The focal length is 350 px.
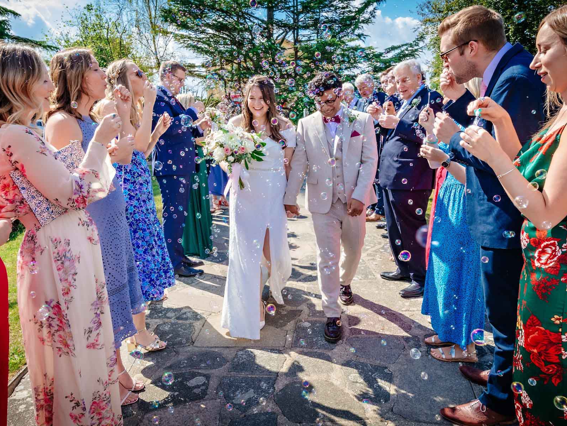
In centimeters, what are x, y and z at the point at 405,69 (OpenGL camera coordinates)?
(163, 193, -478)

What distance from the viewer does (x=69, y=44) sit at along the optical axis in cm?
1872

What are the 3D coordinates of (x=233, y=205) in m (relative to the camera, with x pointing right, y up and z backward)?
(-0.53, 0.08, -3.71)

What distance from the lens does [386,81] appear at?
21.0 ft

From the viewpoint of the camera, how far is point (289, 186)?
3.75m

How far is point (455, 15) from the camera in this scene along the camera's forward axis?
2.47 m

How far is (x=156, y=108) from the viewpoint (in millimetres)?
4844

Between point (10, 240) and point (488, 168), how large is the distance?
8.41 m

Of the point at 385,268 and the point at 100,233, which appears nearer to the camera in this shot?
the point at 100,233

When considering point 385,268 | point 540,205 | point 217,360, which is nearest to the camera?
point 540,205

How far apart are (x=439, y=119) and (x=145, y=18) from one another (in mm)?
21374

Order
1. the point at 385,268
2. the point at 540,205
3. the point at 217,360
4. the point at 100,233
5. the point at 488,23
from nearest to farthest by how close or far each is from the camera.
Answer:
1. the point at 540,205
2. the point at 488,23
3. the point at 100,233
4. the point at 217,360
5. the point at 385,268

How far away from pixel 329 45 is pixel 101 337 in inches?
619

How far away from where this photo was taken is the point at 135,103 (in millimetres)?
3712

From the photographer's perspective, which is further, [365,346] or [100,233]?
[365,346]

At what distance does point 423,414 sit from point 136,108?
3.86 meters

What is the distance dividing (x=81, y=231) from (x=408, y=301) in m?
3.68

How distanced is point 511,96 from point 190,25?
17384mm

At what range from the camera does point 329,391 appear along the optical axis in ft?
9.27

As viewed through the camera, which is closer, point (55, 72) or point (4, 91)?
point (4, 91)

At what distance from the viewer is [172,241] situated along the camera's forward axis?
5.27 metres

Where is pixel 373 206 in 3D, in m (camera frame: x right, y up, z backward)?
(2.05, 0.15, -8.12)

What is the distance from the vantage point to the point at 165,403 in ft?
8.99
